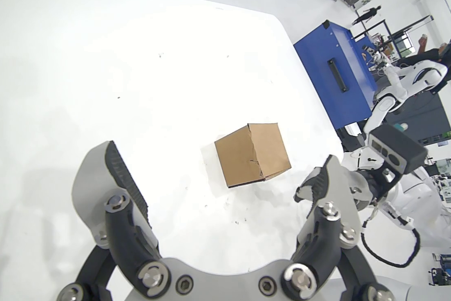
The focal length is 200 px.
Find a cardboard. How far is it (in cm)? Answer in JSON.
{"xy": [252, 153], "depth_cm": 28.5}
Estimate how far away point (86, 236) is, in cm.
19.0
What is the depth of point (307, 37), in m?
0.778
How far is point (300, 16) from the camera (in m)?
3.277
